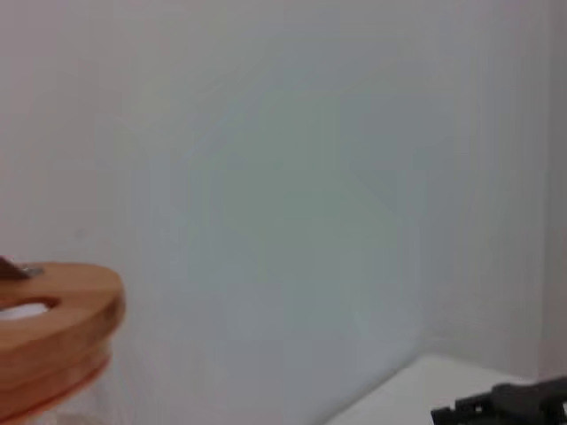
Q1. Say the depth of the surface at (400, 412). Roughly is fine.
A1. 69 centimetres

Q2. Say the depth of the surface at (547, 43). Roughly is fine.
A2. 94 centimetres

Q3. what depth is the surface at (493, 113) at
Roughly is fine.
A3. 90 centimetres

